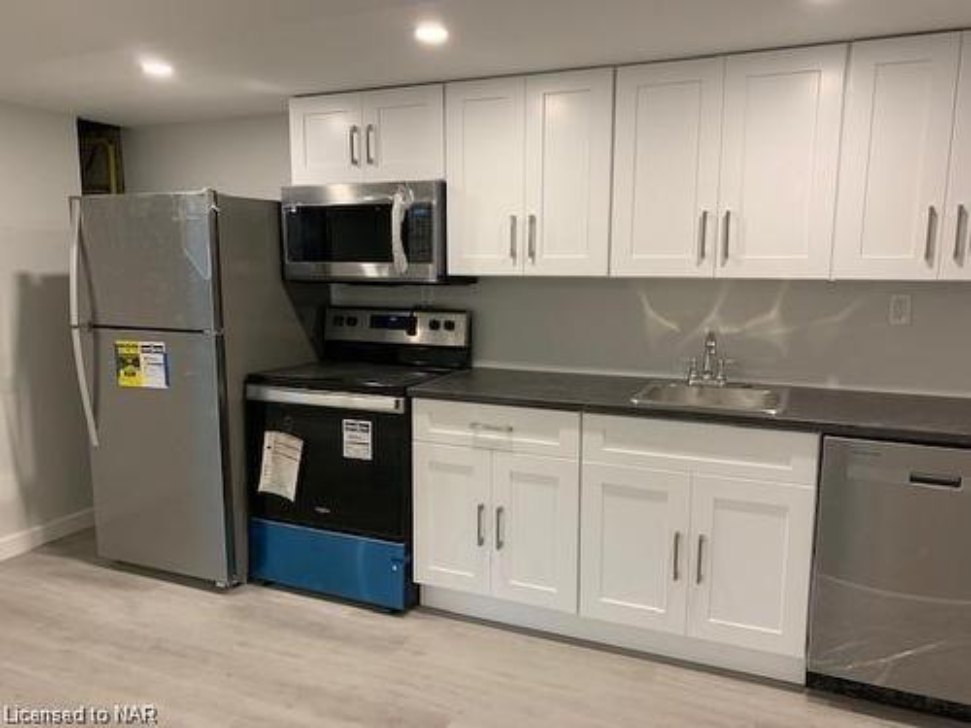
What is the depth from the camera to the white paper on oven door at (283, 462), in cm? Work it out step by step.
Edges: (285, 432), (277, 496)
Physical size parallel to the image plane ≈ 26.9 cm
Size in the image = √((285 − 277)² + (496 − 432)²) = 64 px
Focal length ≈ 720 px
Depth = focal length × physical size / size in the image = 720 × 26.9 / 64 = 302.6 cm
